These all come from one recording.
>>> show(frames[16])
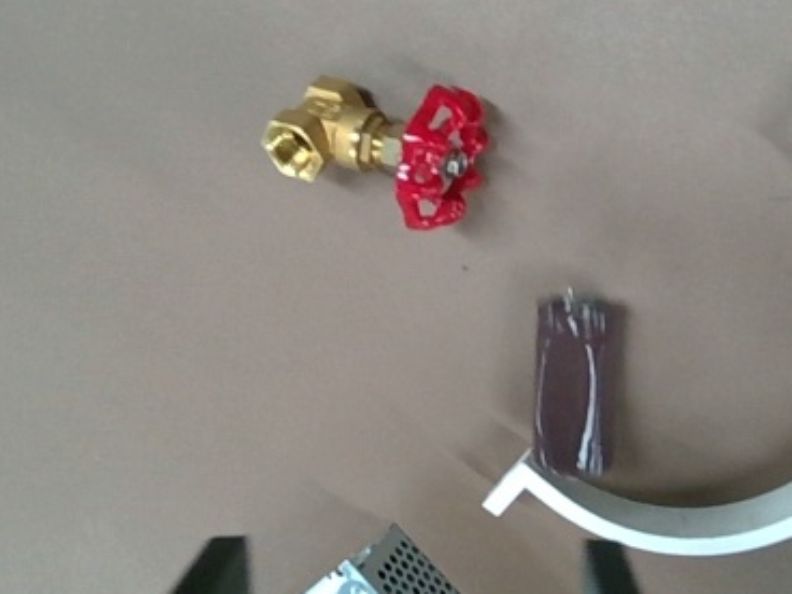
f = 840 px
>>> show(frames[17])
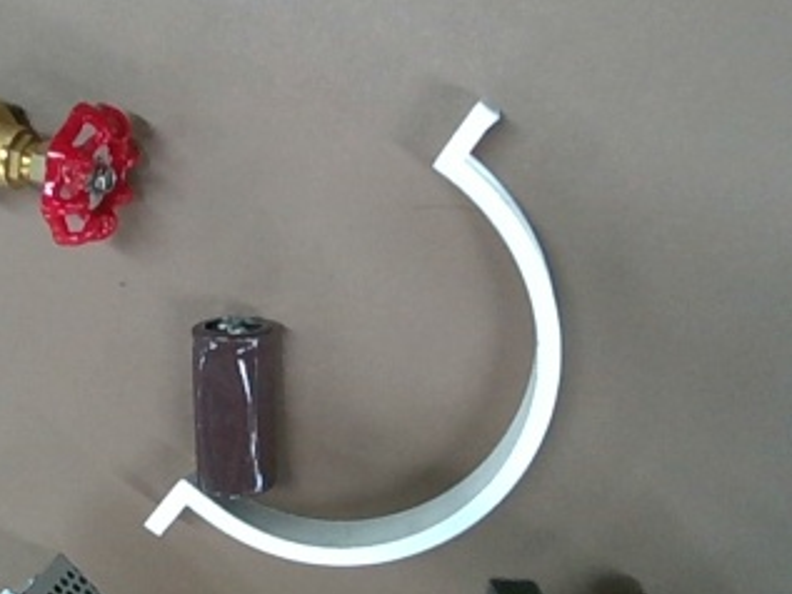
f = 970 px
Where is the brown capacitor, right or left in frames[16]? right
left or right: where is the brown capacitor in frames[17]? left
